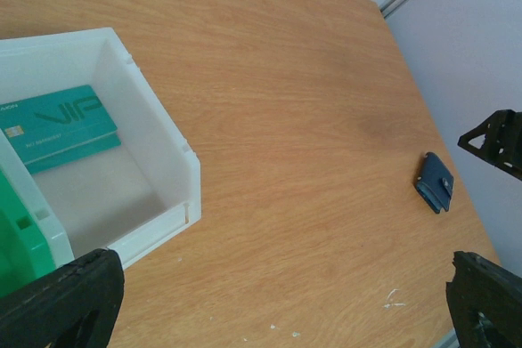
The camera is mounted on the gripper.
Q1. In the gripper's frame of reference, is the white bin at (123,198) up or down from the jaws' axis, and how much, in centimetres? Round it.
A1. Down 11 centimeters

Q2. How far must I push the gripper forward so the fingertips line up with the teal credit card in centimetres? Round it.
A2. 21 centimeters

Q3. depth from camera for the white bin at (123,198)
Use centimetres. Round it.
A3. 32 centimeters

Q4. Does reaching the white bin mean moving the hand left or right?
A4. Left

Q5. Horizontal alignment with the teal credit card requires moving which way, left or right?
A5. Left

